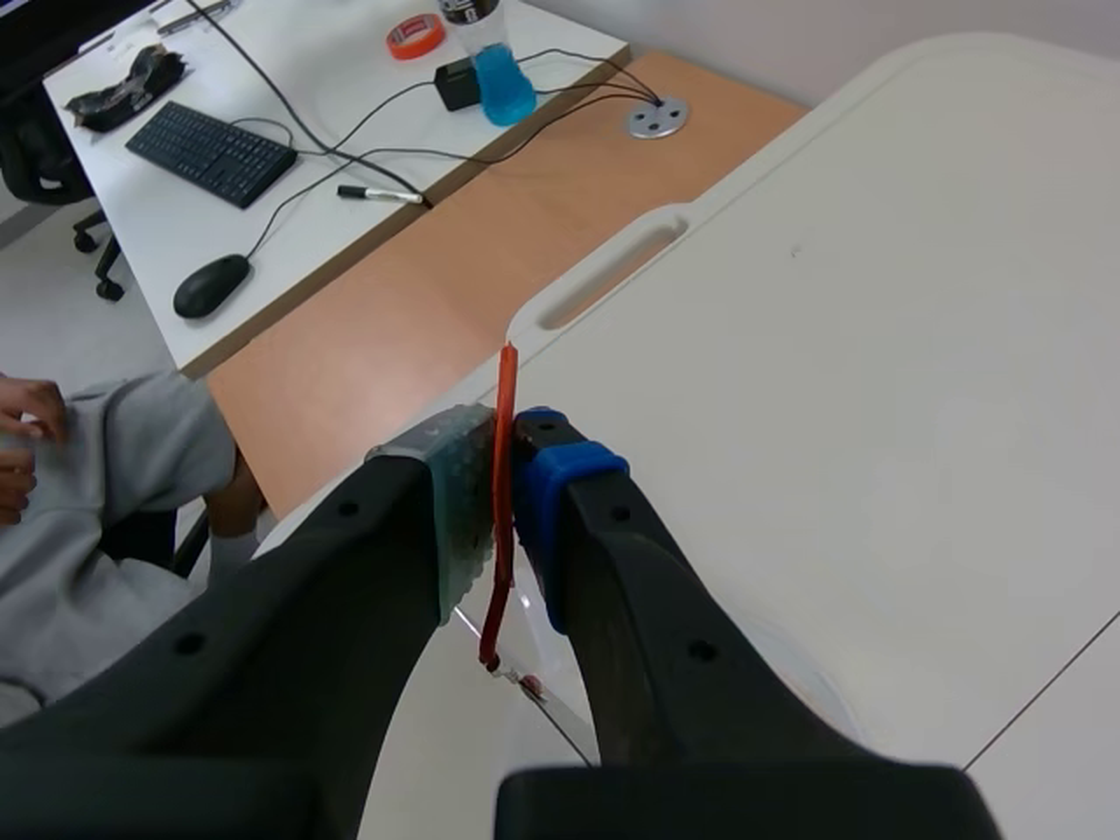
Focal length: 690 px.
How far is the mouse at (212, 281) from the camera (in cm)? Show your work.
Real span: about 10.1 cm
Endpoints: (180, 314), (238, 256)
Span in pixels = sqrt((238 - 180)^2 + (314 - 256)^2) = 82 px
Depth = focal length * real span / span in pixels = 690 * 10.1 / 82 = 85.0 cm
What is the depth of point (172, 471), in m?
1.08
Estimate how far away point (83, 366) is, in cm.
216.8
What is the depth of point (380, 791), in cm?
26.5
